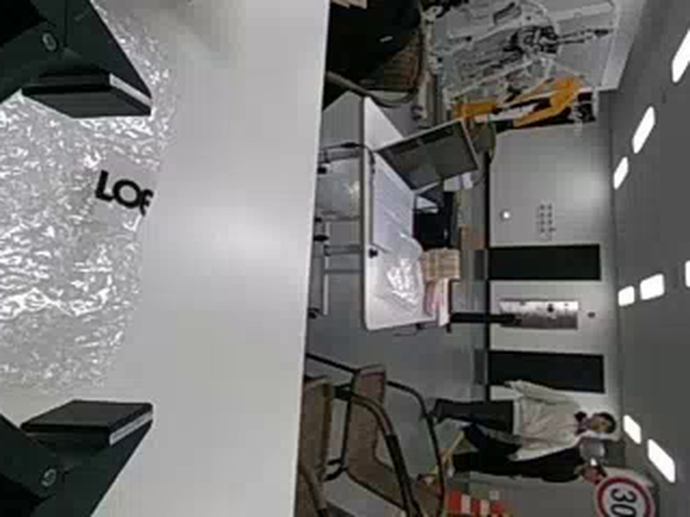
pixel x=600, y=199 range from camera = 28.8ft
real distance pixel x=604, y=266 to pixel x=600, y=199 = 4.2ft
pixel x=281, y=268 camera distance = 1.8ft
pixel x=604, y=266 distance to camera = 28.9ft
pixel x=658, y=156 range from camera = 19.8ft
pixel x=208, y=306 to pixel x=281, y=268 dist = 0.4ft
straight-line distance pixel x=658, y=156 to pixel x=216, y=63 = 23.5ft
